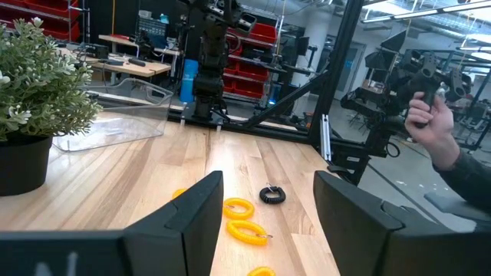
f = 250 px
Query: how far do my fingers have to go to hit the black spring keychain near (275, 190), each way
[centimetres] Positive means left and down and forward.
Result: [-4.2, 20.0, 32.2]
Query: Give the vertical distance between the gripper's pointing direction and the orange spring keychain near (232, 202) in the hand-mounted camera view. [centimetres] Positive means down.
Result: 18.7
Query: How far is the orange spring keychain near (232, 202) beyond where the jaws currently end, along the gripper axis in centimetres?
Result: 26.3
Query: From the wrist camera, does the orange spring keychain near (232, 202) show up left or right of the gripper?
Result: left
